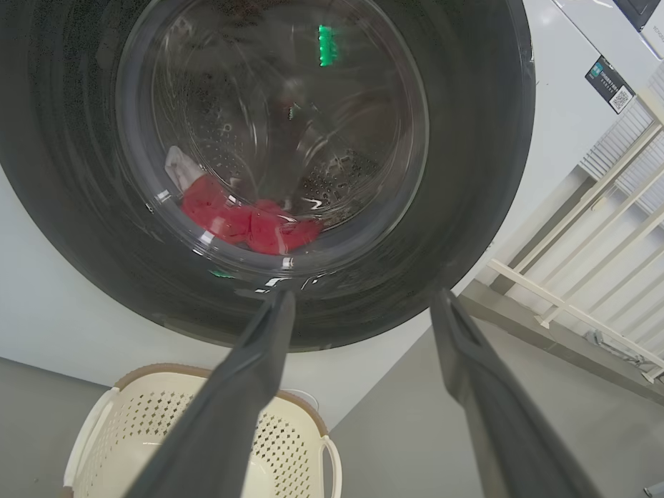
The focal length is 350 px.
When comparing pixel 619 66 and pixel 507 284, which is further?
pixel 507 284

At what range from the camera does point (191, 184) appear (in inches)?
16.38

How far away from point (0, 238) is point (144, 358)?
205mm

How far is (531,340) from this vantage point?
157.7 cm

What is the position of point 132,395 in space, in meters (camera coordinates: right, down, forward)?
(-0.232, 0.171, 0.423)

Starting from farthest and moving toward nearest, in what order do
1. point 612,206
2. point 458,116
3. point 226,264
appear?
1. point 612,206
2. point 226,264
3. point 458,116

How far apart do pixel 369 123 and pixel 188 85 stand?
18.8cm

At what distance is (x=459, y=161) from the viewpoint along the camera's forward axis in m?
0.317

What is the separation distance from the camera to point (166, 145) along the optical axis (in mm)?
400

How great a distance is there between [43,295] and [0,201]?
115 millimetres

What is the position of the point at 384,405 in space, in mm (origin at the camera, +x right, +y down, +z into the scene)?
(116, 340, 753)

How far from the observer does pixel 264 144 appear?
1.313 feet

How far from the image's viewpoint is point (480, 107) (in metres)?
0.288

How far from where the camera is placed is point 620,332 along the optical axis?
5.619ft

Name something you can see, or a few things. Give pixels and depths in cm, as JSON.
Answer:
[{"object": "clothes", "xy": [238, 222], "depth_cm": 42.4}, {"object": "door", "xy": [474, 172], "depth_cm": 31.9}]

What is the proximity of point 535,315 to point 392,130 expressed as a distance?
168.8 cm

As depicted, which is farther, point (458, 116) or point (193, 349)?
point (193, 349)

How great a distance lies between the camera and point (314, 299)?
15.76 inches
